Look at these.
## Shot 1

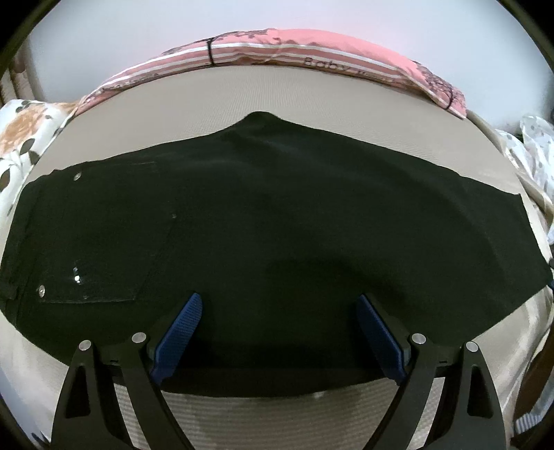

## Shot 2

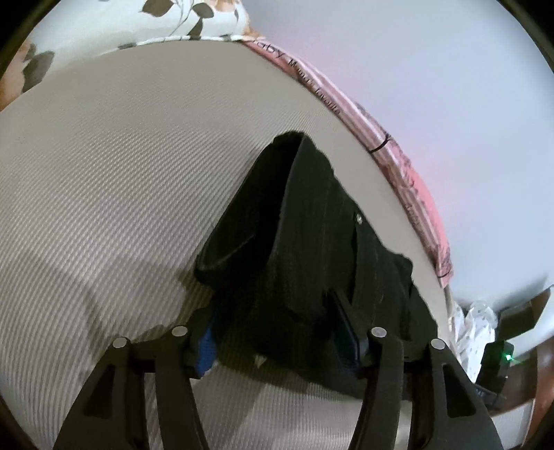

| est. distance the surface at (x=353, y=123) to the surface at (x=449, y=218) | 61.8 cm |
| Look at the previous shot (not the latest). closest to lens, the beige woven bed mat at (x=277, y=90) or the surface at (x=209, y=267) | the surface at (x=209, y=267) |
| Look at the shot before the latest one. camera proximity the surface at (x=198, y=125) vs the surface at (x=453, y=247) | the surface at (x=453, y=247) |
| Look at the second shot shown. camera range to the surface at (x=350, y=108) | 40.4 cm |
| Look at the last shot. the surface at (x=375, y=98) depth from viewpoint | 50.7 cm |
